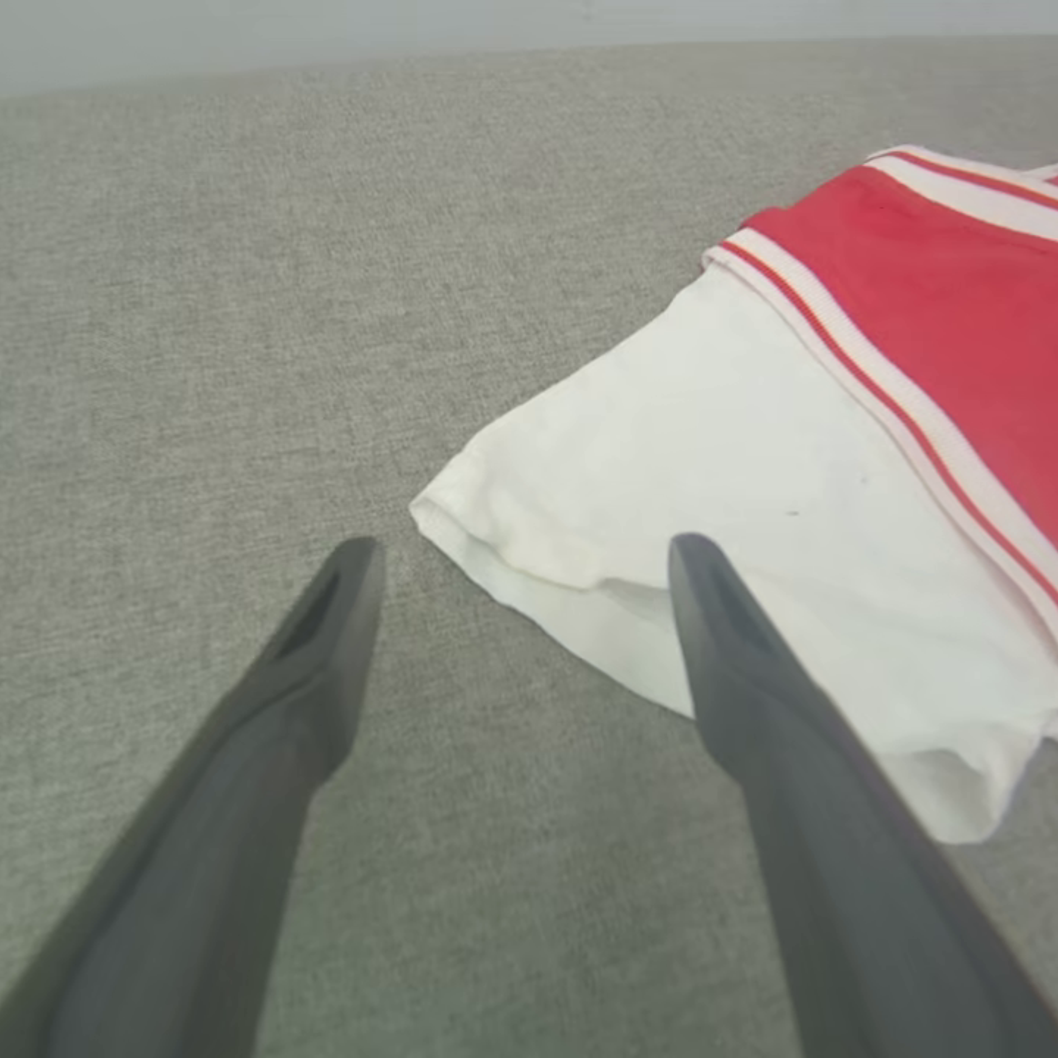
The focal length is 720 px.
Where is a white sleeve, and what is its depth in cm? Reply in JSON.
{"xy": [706, 435], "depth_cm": 18.1}
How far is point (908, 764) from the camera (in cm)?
14.2
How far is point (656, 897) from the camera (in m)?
0.134
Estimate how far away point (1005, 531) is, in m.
0.170
